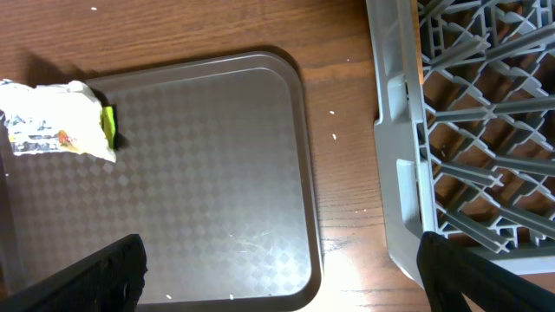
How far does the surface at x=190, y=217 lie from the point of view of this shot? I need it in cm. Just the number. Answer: 34.1
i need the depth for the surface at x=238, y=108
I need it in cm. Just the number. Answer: 32.5
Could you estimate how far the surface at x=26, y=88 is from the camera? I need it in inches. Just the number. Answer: 12.5
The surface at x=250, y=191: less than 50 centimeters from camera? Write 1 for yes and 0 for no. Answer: 1
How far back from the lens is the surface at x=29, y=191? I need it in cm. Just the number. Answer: 36.3
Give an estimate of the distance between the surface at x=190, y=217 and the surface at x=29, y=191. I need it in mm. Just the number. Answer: 220
